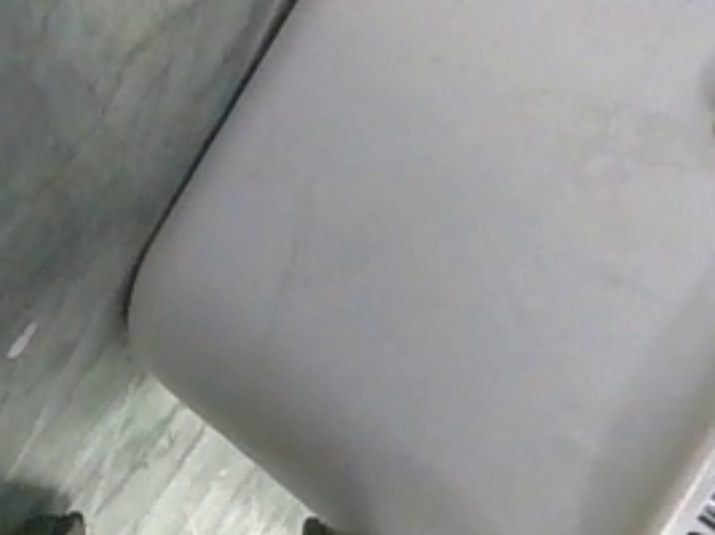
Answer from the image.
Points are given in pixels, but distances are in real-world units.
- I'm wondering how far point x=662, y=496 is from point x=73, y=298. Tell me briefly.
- Looks like 6.0 cm.
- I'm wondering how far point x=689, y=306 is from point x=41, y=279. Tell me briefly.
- Looks like 6.0 cm.
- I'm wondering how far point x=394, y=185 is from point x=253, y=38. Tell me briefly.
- Looks like 2.2 cm.
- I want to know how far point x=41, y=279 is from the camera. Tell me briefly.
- 10.8 cm.
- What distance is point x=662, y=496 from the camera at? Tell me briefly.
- Close to 10.5 cm.
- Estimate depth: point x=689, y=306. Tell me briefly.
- 10.8 cm.
